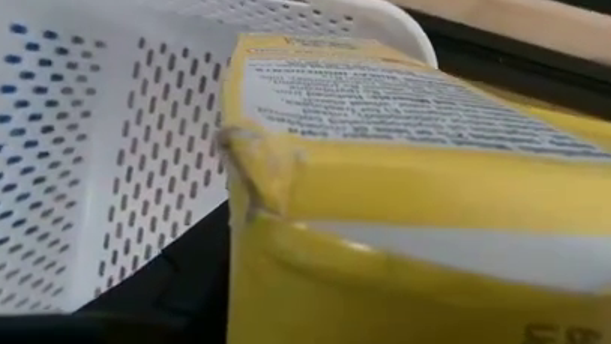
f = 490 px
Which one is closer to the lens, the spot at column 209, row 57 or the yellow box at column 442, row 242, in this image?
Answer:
yellow box at column 442, row 242
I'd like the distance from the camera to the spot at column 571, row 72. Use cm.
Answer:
20.1
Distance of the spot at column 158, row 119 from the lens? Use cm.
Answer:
22.5
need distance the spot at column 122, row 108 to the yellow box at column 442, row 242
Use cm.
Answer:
20.4
